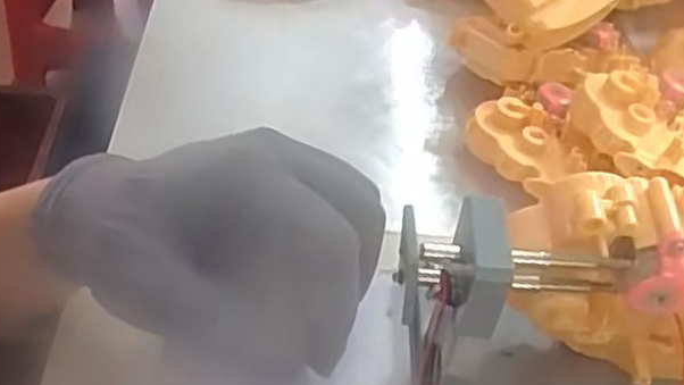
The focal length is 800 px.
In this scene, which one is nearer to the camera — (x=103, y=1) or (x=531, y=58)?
(x=531, y=58)

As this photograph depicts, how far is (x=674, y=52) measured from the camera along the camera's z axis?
0.442m

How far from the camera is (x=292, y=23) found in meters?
0.508

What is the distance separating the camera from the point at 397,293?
0.287 metres

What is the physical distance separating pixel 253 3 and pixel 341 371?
0.309 meters

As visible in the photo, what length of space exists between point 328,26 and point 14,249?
0.257 meters

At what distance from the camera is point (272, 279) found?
259 mm

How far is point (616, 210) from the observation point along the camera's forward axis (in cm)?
21.6

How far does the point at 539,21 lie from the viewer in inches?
15.96

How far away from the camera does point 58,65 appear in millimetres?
1361

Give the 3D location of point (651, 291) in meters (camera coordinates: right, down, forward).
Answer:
(0.082, 0.026, 0.214)

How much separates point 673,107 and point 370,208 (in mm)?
191

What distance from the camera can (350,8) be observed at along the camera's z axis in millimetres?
517

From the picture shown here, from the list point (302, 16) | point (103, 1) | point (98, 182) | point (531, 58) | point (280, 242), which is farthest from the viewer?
point (103, 1)

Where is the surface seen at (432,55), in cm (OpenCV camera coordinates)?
(5.4, -8.2, 47.5)

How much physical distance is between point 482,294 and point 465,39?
0.867 feet

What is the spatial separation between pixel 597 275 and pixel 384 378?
0.083 meters

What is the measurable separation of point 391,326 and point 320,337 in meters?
0.034

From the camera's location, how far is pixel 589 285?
0.221m

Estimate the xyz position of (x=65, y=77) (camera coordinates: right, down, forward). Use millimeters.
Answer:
(-481, -199, 1374)

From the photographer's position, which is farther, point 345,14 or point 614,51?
point 345,14

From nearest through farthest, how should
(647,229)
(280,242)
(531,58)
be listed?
(647,229), (280,242), (531,58)
